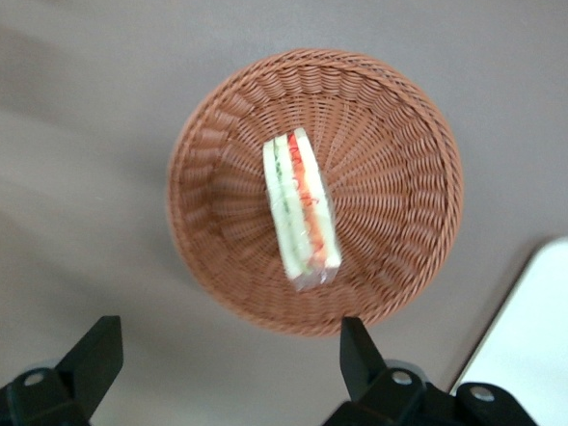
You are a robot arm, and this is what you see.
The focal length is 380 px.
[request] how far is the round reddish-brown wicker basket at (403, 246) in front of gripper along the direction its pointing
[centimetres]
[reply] approximately 24.2 cm
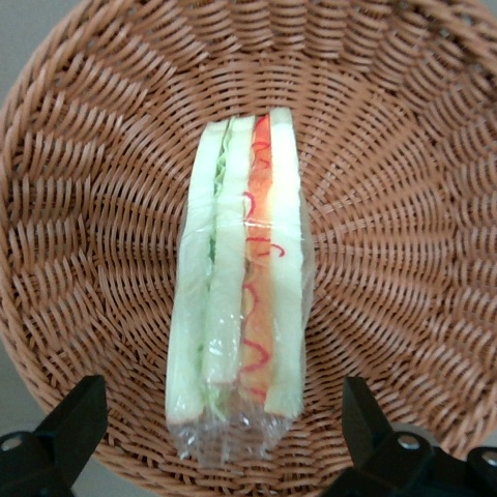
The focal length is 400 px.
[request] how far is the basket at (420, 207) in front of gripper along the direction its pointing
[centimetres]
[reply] approximately 7.8 cm
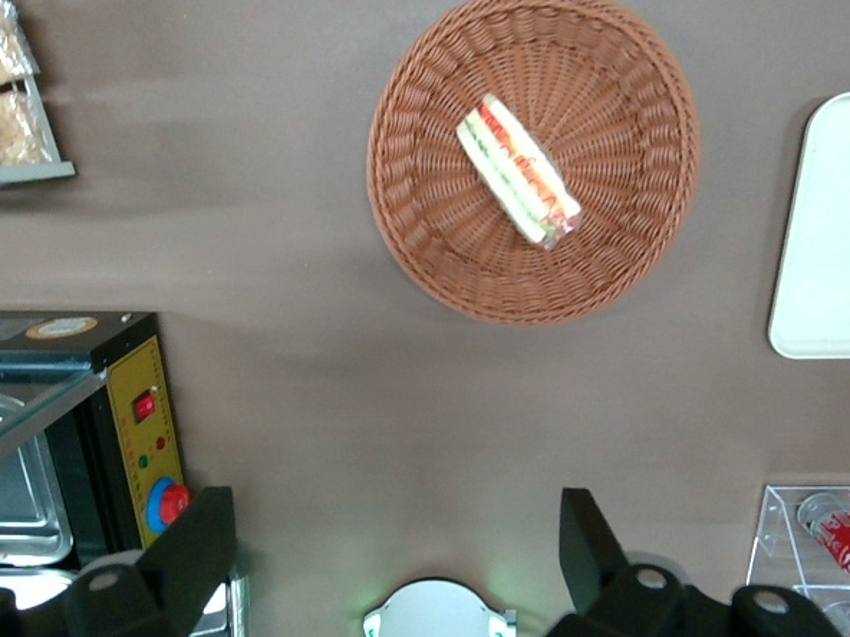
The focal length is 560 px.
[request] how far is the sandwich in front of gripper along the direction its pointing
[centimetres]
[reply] approximately 32.0 cm
